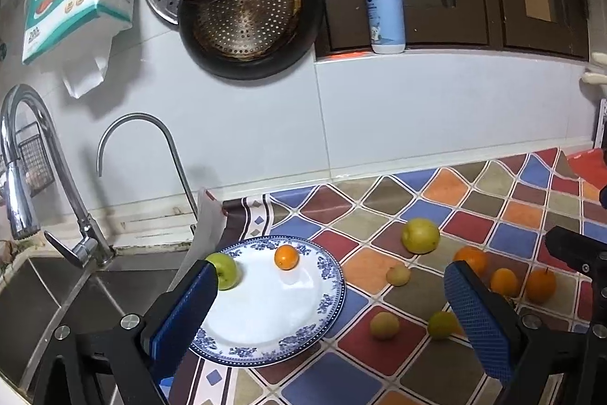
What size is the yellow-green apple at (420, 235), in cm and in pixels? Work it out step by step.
True size ≈ 4.9 cm
Edge pixels: (420, 217), (420, 255)
Size in the image = 255 − 217 = 38 px
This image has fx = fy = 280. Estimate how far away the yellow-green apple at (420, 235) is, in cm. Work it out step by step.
Depth = focal length × true size ÷ size in the image = 280 × 4.9 ÷ 38 = 36.1 cm
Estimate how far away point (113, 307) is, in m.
0.334
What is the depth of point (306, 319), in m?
0.283
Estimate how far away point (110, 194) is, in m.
0.483
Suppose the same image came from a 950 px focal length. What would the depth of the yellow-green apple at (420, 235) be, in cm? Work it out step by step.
Depth = focal length × true size ÷ size in the image = 950 × 4.9 ÷ 38 = 122.5 cm
